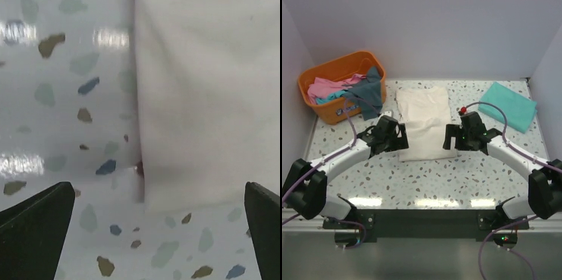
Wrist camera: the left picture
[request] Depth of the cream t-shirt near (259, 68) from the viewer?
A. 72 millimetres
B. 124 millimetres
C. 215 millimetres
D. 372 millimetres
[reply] C
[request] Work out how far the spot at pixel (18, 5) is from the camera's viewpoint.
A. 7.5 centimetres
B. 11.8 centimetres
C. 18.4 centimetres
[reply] C
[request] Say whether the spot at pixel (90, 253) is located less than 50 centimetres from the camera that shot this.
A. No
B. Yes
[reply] B
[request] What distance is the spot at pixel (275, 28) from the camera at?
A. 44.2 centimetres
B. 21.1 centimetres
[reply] B
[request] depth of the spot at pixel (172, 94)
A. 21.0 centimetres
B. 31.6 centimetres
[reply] A
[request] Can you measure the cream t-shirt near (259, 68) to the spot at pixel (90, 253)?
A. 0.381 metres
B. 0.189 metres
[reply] B
